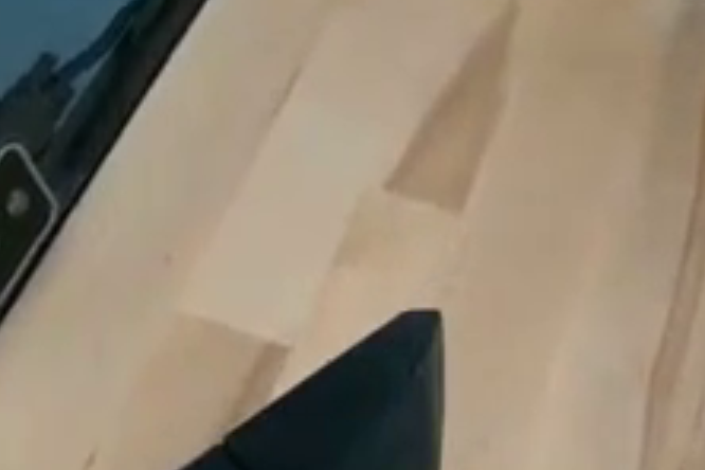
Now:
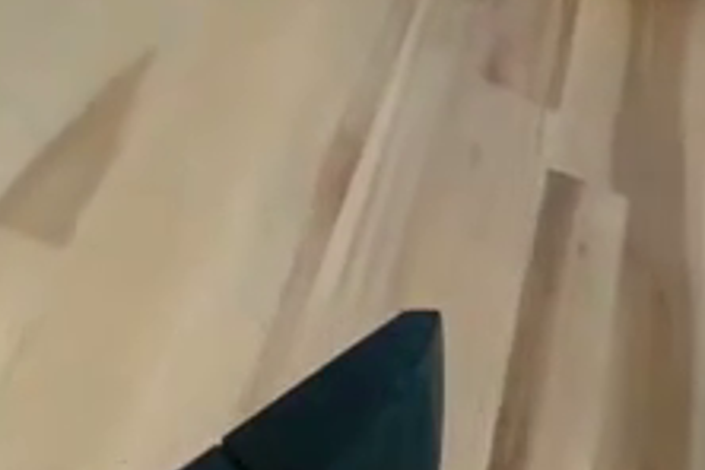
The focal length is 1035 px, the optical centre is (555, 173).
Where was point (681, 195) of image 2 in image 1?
out of view
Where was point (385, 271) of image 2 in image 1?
out of view
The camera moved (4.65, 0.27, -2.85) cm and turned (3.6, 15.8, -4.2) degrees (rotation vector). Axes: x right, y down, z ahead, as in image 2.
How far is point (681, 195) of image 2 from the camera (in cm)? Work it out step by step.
Same point in image 1: out of view, so can't triangulate
Estimated depth ≈ 53.6 cm
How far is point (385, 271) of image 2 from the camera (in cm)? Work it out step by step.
Same point in image 1: out of view, so can't triangulate
Estimated depth ≈ 43.9 cm
